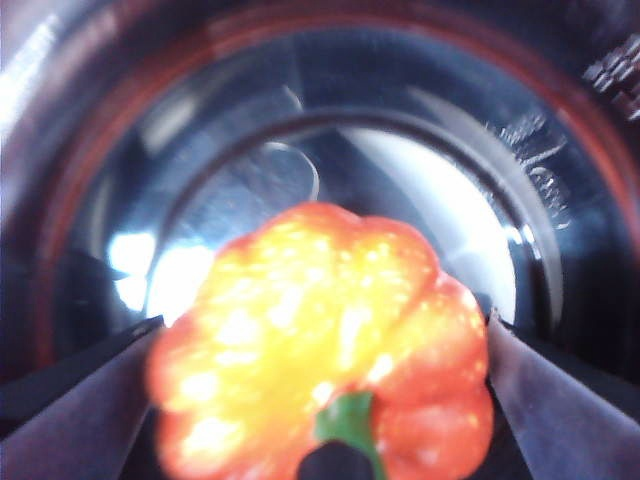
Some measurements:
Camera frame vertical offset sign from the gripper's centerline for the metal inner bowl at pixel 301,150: Up.
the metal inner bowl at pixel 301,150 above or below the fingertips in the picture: Above.
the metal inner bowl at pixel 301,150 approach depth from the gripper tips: 1.6 inches.
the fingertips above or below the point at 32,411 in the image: Above.
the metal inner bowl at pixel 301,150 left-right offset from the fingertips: 0.4 inches left.
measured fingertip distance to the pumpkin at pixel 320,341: 1.8 inches.
